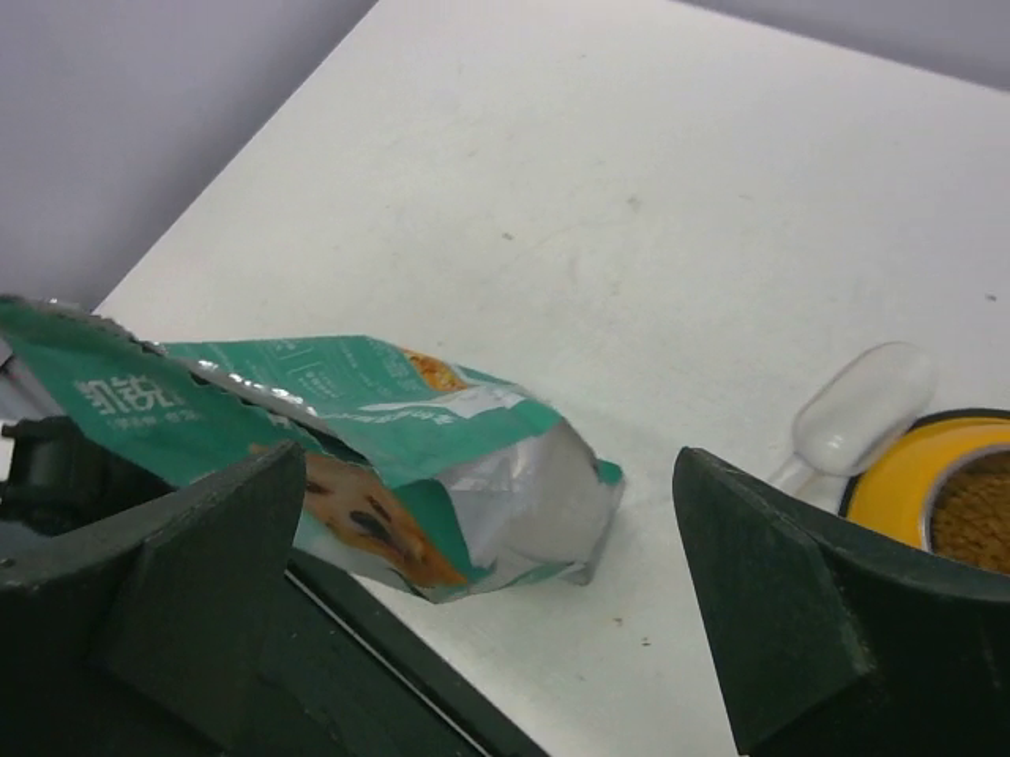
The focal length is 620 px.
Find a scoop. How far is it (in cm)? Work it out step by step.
Location: (875, 398)
Edges: (820, 389), (881, 453)
Size in the image = sqrt((881 - 820)**2 + (453 - 389)**2) = 88 px
Real size ~ 6.4 cm
Depth = focal length * real size / size in the image = 620 * 6.4 / 88 = 45.1 cm
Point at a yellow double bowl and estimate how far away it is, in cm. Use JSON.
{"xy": [889, 500], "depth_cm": 43.0}
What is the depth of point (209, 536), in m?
0.098
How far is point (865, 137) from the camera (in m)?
0.575
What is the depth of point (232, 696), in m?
0.108
